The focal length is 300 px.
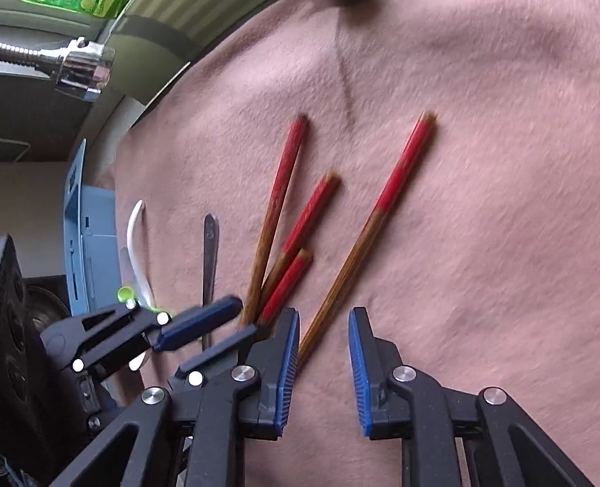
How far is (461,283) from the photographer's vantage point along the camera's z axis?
107 millimetres

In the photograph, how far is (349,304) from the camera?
14.0cm

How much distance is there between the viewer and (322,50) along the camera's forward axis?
14.0 cm

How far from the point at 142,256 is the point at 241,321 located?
165 millimetres

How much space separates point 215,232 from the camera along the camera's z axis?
0.198 meters

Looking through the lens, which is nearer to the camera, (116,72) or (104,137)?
(116,72)

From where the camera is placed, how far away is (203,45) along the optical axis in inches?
10.19

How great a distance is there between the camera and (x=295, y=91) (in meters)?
0.152

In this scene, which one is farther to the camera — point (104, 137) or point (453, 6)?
point (104, 137)

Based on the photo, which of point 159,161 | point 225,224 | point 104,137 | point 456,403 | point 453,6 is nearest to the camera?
point 456,403

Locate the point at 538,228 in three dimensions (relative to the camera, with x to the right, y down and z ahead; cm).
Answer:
(9.0, -0.6, 8.7)

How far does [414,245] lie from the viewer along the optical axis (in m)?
0.119

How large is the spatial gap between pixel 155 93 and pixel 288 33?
0.254 metres

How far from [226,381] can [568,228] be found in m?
0.130

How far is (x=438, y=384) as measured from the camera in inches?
2.73

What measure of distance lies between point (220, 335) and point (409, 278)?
0.141 m

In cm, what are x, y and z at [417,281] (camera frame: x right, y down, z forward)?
(4.9, 1.6, 11.9)

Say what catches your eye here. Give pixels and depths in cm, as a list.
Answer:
- lone chopstick (373, 223): 12.7 cm
